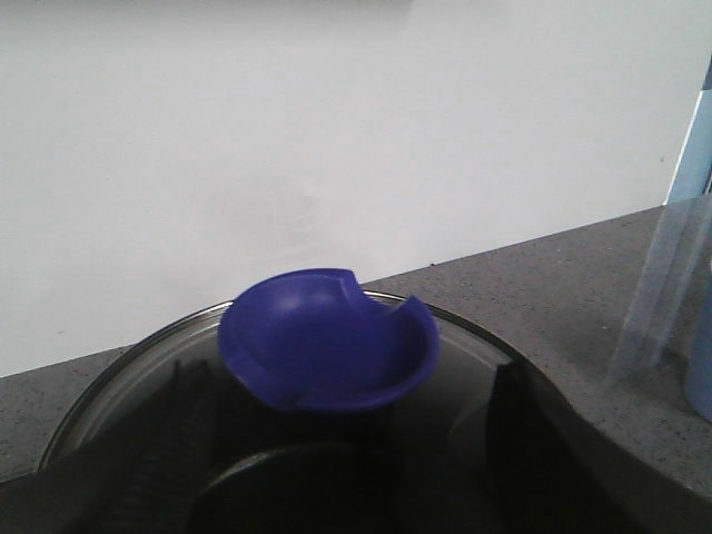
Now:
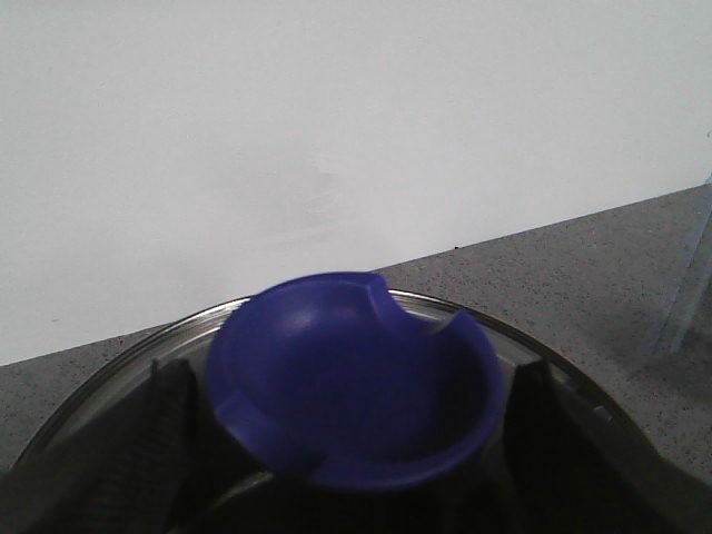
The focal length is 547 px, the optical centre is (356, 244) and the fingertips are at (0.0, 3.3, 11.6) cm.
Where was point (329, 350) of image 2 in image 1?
[311, 327]
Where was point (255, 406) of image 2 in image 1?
[255, 360]
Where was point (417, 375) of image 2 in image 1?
[378, 342]
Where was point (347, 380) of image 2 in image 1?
[325, 348]
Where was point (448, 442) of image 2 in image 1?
[399, 384]
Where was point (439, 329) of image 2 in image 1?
[395, 310]
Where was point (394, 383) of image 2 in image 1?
[360, 349]
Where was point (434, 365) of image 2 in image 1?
[391, 334]
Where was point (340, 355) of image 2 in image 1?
[320, 330]
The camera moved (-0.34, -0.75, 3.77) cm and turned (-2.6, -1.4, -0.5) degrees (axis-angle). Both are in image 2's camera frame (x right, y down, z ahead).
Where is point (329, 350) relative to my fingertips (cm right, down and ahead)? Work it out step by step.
Same point in image 1: (311, 327)
Lens distortion: small
Corrected for the turn = (311, 327) rotated by (2.6, 1.4, 0.5) degrees = (324, 301)
Disparity in y = 301 − 350 = -49 px
Pixels from centre = 301 − 244 = 57 px
Depth = (focal length × move down − pixels from centre × move ahead) / disparity = (547 × (-0.75) − 57 × 3.77) / (-49) = (-410.25 − 214.89) / (-49) = -625.14 / (-49) = 12.8 cm
Right of the camera = (x − centre x) × depth / focal length = (329 − 356) × 12.8 / 547 = -0.6 cm
Down from the camera = (y − centre y) × depth / focal length = (350 − 244) × 12.8 / 547 = 2.5 cm
From the fingertips = (right, down, depth) − fingertips = (-0.6, 2.5, 12.8) − (0.0, 3.3, 11.6) = (-0.6, -0.8, 1.2) cm
Would the fingertips close on that exact spot? maybe
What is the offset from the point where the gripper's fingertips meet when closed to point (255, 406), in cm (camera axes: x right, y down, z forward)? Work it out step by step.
Same point in image 1: (255, 360)
Lens distortion: small
Corrected for the turn = (255, 360) rotated by (2.6, 1.4, 0.5) degrees = (269, 333)
Disparity in y = 333 − 406 = -73 px
Pixels from centre = 333 − 244 = 89 px
Depth = (focal length × move down − pixels from centre × move ahead) / disparity = (547 × (-0.75) − 89 × 3.77) / (-73) = (-410.25 − 335.53) / (-73) = -745.78 / (-73) = 10.2 cm
Right of the camera = (x − centre x) × depth / focal length = (255 − 356) × 10.2 / 547 = -1.9 cm
Down from the camera = (y − centre y) × depth / focal length = (406 − 244) × 10.2 / 547 = 3.0 cm
From the fingertips = (right, down, depth) − fingertips = (-1.9, 3.0, 10.2) − (0.0, 3.3, 11.6) = (-1.9, -0.3, -1.4) cm
Would the fingertips close on that exact spot? yes
